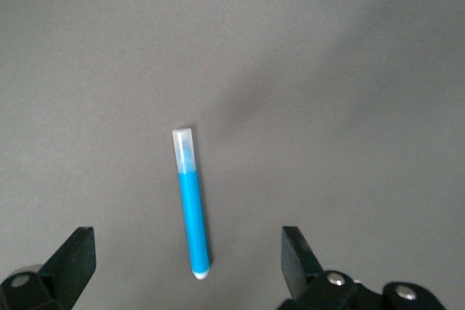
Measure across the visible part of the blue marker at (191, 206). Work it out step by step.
Actual size ≈ 13.4 cm
Endpoints: (181, 129), (202, 278)
Size in pixels = √((202 - 181)² + (278 - 129)²) = 150 px
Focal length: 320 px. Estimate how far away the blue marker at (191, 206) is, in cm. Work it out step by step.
Distance from the camera = focal length × actual size / size in pixels = 320 × 13.4 / 150 = 28.6 cm
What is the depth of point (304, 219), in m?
0.278
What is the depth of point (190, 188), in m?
0.261
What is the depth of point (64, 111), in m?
0.259
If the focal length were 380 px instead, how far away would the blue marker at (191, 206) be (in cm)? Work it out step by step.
Distance from the camera = focal length × actual size / size in pixels = 380 × 13.4 / 150 = 33.9 cm
